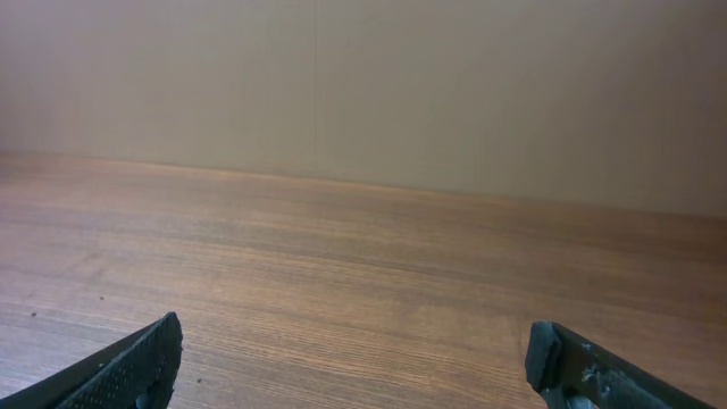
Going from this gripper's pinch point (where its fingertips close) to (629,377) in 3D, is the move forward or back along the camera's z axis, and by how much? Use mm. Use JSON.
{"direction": "back", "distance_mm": 30}

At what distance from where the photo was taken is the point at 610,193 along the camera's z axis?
56.5cm

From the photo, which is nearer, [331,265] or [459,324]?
[459,324]

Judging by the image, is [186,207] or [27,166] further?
[27,166]

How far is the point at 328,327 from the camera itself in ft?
1.110

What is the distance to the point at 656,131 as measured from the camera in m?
0.517

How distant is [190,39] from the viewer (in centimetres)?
59.8

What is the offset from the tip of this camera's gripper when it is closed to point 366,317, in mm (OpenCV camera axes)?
(6, 74, 256)

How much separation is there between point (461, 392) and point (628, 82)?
1.573ft

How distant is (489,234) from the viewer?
19.30 inches

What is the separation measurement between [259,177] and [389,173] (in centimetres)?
22.8

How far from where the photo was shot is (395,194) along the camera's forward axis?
596mm

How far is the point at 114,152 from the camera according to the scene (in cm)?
72.1

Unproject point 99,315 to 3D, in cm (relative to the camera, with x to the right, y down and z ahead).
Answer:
(-24.7, 10.6, 34.6)

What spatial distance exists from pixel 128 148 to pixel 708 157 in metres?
0.962

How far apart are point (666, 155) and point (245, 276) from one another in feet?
1.968

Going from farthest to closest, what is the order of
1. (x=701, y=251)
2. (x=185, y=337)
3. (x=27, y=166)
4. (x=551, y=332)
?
(x=27, y=166) > (x=701, y=251) > (x=185, y=337) > (x=551, y=332)

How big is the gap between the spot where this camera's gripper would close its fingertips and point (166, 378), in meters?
0.047

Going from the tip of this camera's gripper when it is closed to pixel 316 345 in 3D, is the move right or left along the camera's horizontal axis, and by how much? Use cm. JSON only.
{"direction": "left", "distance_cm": 3.8}

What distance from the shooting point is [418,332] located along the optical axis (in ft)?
1.102

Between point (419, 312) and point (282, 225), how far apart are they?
232 mm

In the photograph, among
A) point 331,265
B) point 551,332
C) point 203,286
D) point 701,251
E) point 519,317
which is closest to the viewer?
point 551,332

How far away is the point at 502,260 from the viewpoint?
437mm

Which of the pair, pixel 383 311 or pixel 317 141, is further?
pixel 317 141

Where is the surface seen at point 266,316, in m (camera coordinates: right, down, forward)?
(-0.089, 0.108, 0.350)

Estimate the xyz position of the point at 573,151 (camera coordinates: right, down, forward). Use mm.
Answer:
(322, -78, 552)

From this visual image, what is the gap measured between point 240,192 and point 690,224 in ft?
2.212
